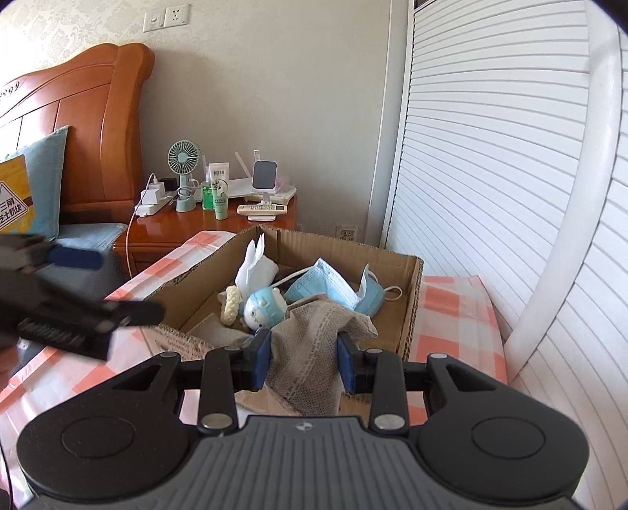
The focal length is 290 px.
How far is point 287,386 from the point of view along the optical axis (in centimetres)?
12.3

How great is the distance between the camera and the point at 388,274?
405 millimetres

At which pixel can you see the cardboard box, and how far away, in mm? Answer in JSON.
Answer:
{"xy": [412, 309], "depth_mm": 280}

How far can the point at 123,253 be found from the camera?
65.8 centimetres

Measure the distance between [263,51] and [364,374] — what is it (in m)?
1.02

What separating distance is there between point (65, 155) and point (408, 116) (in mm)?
1169

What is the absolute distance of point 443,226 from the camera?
62.8cm

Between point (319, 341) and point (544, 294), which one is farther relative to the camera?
point (544, 294)

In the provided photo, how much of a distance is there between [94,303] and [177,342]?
120 mm

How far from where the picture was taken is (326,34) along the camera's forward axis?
0.73m

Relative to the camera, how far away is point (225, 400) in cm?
6.5

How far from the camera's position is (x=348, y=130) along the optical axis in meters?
0.92

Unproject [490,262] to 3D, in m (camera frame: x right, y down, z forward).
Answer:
(0.331, -0.011, 0.444)

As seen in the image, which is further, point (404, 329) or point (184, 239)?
point (184, 239)

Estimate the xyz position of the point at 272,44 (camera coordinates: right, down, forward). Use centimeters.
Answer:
(-10.5, -73.6, 75.0)

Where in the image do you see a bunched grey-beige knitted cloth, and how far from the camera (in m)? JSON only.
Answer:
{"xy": [314, 334], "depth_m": 0.132}

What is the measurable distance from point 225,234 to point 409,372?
53.8cm

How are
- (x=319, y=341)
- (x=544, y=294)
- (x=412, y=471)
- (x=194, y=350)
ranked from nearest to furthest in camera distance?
(x=412, y=471) < (x=319, y=341) < (x=194, y=350) < (x=544, y=294)

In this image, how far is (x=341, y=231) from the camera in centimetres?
112.7
